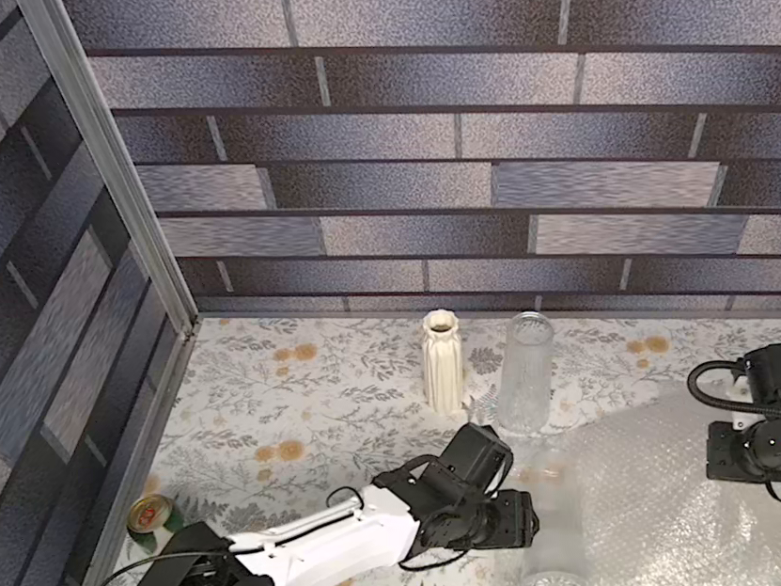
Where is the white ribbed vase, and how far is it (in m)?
(442, 327), 0.987 m
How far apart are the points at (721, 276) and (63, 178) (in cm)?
104.0
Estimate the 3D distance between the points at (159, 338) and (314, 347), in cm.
27.7
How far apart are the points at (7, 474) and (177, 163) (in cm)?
50.6
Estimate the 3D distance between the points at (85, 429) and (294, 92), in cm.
55.8
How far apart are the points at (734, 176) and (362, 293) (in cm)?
65.7
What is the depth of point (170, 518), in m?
0.860
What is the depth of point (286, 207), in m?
1.098
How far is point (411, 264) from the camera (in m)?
1.193
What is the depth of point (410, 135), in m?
1.012
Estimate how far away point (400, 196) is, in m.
1.093
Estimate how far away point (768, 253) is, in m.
1.178
